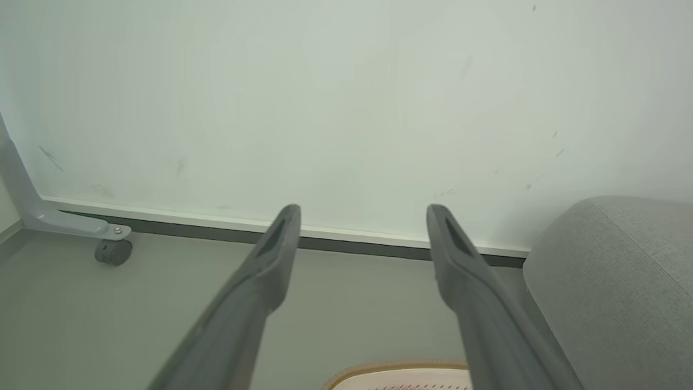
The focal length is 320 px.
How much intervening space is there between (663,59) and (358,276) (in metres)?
0.757

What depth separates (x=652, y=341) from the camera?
38.1cm

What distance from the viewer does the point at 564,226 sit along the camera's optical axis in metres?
0.573

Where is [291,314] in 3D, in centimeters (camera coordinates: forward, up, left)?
(63.8, -24.4, 11.0)

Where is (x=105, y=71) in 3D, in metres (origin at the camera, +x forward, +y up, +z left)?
(0.566, 0.219, 0.427)

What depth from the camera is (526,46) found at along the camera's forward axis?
1.772 ft

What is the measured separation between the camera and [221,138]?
2.074 ft

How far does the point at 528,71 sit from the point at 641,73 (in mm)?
230

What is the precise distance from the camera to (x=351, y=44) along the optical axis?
54.4 cm

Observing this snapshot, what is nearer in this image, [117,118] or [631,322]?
[631,322]

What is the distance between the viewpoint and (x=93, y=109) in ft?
1.970

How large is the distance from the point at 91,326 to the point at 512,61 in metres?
0.890

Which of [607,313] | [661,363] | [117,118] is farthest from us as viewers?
[117,118]

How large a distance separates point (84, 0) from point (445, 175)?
71.5cm

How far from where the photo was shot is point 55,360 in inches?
19.51

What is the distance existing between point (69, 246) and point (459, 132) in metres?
0.866

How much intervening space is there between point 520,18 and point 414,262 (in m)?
0.572

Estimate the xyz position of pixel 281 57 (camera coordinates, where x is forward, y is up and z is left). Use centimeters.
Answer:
(55.5, 23.9, 11.1)

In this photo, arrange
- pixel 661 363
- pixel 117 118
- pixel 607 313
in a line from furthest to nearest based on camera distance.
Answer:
pixel 117 118, pixel 607 313, pixel 661 363

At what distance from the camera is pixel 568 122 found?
0.612 m

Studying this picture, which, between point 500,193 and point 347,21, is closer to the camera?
point 347,21

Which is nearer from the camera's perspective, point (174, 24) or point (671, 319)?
point (671, 319)

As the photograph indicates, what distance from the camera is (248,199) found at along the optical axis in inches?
27.91
